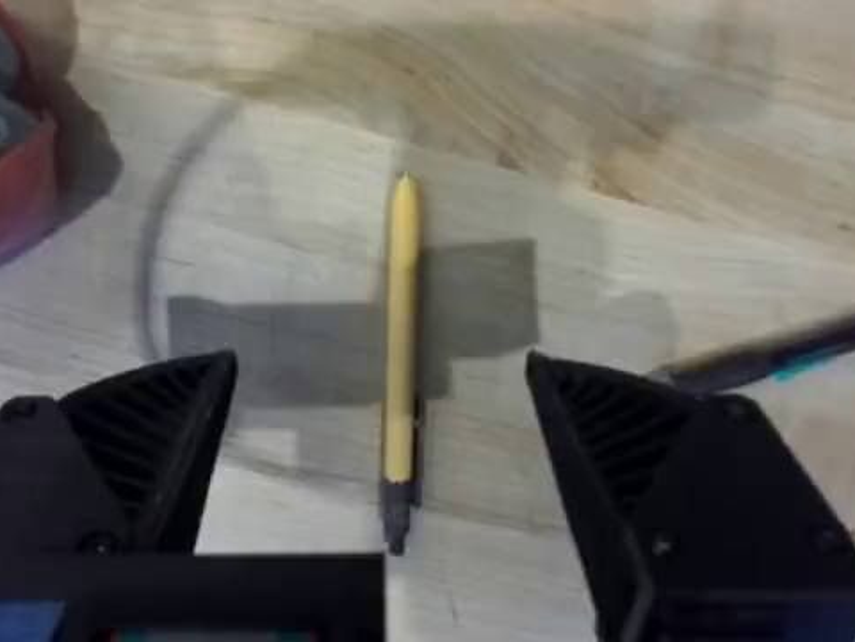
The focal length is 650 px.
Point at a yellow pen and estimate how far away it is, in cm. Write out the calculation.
Location: (399, 339)
Edge pixels: (398, 553), (403, 175)
Span in pixels = √((403 - 398)² + (553 - 175)²) = 378 px
True span ≈ 14.7 cm
Depth = focal length · true span / span in pixels = 650 · 14.7 / 378 = 25.3 cm
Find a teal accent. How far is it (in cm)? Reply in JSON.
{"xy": [793, 373], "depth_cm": 24.2}
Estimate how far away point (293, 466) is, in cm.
25.6
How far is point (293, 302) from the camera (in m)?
0.24
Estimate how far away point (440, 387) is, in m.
0.25
